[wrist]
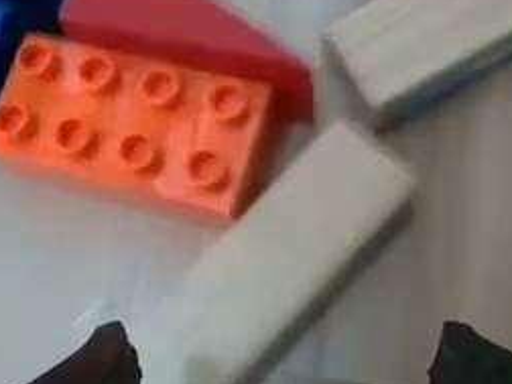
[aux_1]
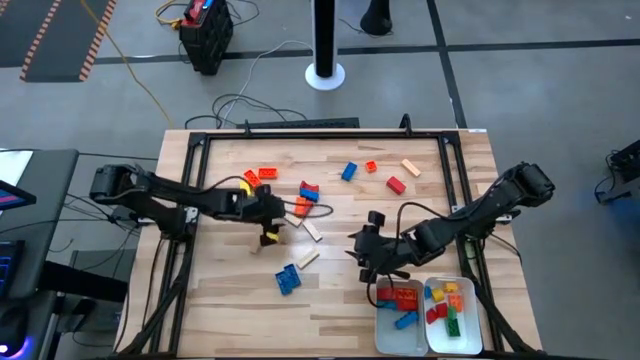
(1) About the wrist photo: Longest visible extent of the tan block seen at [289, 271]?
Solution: 0.067 metres
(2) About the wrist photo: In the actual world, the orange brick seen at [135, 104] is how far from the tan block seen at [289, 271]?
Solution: 0.052 metres
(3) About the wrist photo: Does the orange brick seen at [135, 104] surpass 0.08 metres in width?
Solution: no
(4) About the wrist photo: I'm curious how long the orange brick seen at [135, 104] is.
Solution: 0.065 metres
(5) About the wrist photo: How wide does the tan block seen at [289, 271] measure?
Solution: 0.027 metres
